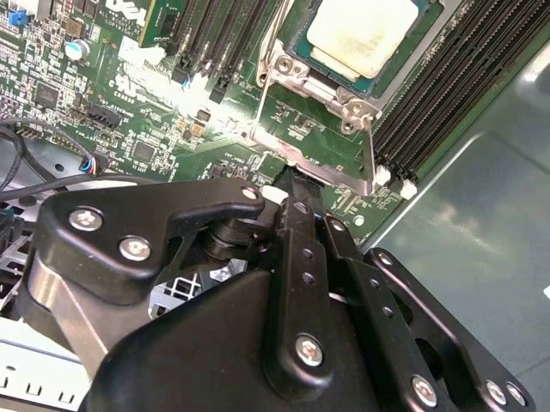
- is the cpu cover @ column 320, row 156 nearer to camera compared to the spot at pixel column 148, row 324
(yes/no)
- No.
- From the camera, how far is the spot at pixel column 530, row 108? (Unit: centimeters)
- 17.0 centimeters.
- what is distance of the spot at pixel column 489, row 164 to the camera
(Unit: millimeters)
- 179 millimeters.
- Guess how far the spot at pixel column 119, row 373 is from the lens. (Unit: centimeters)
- 5.0 centimeters.
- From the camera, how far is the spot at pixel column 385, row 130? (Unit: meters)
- 0.197 meters.
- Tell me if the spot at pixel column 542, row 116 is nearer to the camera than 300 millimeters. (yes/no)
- Yes.
